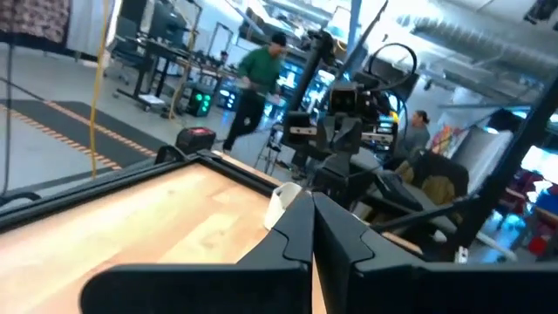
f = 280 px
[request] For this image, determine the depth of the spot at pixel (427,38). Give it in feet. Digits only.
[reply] 13.5
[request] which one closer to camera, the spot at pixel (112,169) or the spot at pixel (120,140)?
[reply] spot at pixel (112,169)
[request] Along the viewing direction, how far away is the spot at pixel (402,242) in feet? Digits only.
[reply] 2.7
